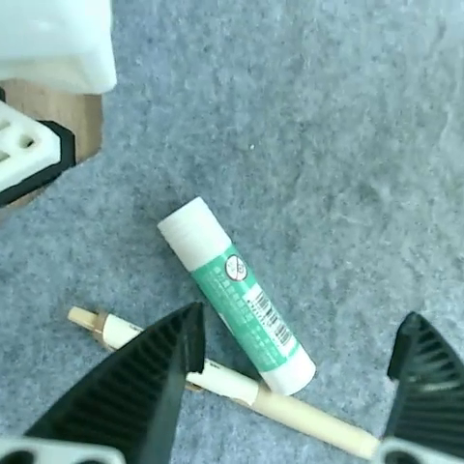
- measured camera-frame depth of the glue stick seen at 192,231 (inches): 6.1
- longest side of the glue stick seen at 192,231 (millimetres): 80
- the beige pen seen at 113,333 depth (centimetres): 15.8
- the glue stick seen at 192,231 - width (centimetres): 1.8
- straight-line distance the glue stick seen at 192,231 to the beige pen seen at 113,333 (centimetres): 4.7
